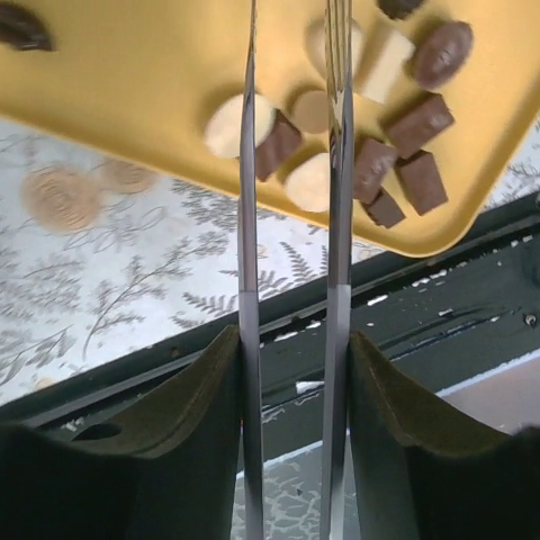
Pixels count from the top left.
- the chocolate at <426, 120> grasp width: 2.1 centimeters.
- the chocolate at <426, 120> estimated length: 3.5 centimeters.
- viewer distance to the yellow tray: 24.4 centimeters.
